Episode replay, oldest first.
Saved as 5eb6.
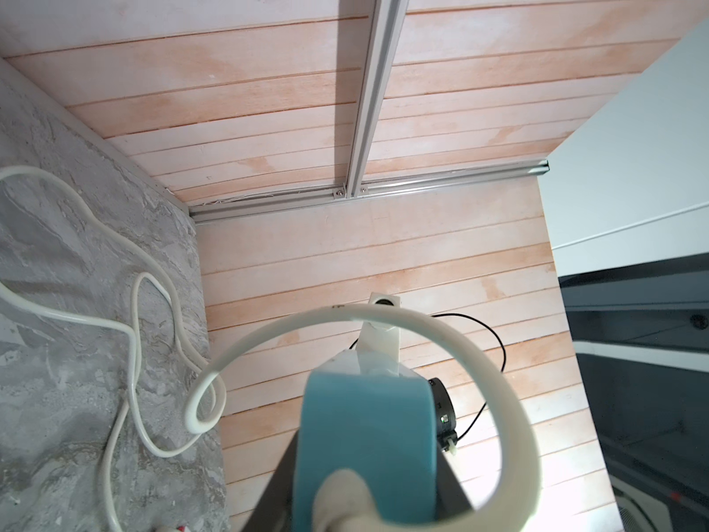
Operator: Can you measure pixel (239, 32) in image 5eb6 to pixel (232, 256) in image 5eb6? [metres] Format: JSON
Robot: {"answer_m": 0.469}
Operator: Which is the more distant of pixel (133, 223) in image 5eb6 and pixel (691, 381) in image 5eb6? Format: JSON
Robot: {"answer": "pixel (691, 381) in image 5eb6"}
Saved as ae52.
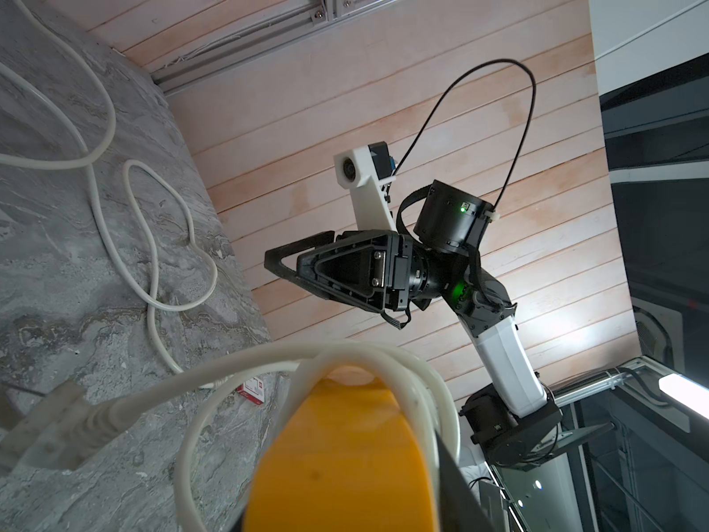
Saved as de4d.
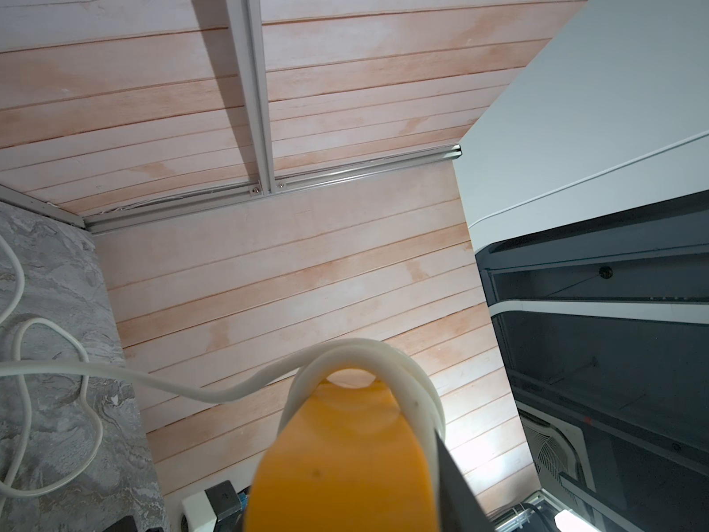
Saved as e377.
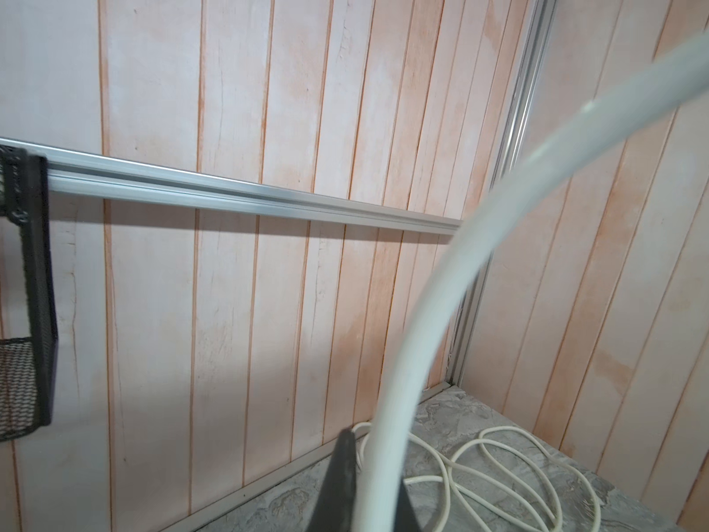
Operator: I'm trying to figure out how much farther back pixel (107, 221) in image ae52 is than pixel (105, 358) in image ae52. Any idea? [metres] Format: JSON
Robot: {"answer_m": 0.062}
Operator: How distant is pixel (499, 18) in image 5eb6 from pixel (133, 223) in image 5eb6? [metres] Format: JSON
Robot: {"answer_m": 0.567}
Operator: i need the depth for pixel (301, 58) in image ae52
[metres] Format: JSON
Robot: {"answer_m": 0.636}
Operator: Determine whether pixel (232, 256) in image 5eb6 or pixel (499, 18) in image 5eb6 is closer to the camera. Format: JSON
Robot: {"answer": "pixel (499, 18) in image 5eb6"}
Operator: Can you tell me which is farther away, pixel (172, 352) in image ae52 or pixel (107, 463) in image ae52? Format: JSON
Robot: {"answer": "pixel (172, 352) in image ae52"}
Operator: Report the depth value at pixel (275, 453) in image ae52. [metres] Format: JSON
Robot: {"answer_m": 0.061}
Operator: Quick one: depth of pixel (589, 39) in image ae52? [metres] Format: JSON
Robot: {"answer_m": 0.659}
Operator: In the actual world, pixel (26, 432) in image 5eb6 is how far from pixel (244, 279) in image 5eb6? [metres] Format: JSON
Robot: {"answer_m": 0.478}
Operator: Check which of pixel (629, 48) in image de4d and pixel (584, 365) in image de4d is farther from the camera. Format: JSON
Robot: {"answer": "pixel (584, 365) in image de4d"}
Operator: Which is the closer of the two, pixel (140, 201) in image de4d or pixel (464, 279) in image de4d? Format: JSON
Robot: {"answer": "pixel (140, 201) in image de4d"}
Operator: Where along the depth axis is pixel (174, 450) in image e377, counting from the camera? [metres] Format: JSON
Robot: {"answer_m": 0.364}
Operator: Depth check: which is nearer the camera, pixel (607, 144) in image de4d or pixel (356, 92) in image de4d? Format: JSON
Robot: {"answer": "pixel (356, 92) in image de4d"}
